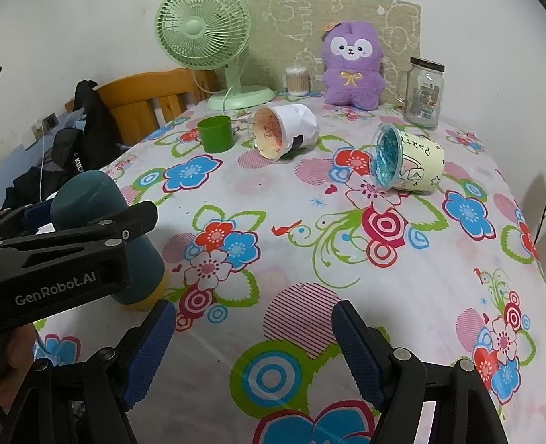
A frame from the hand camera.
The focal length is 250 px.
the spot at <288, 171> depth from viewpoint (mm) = 303
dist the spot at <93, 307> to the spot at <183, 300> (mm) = 97
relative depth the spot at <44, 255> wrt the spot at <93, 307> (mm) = -107
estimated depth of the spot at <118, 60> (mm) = 666
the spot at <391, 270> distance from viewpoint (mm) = 187
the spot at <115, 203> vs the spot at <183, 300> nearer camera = spot at <115, 203>
